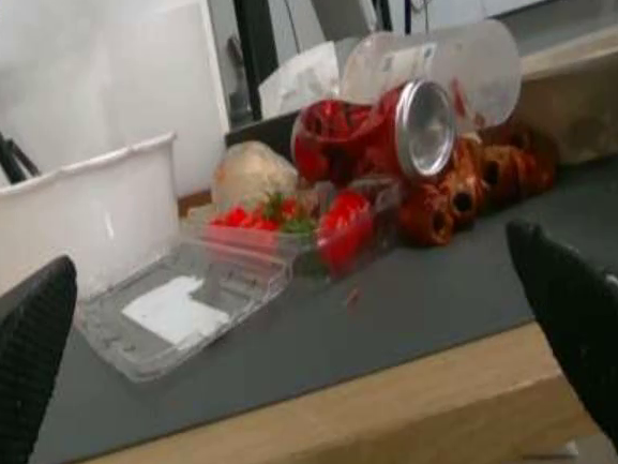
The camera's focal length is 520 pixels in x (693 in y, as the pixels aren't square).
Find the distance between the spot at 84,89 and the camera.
That's 792 millimeters.
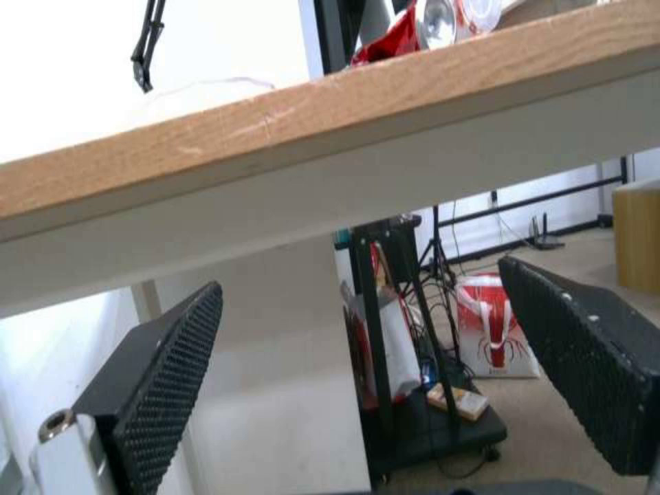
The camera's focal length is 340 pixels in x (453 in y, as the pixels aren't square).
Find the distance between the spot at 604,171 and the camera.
That's 2928 millimeters.
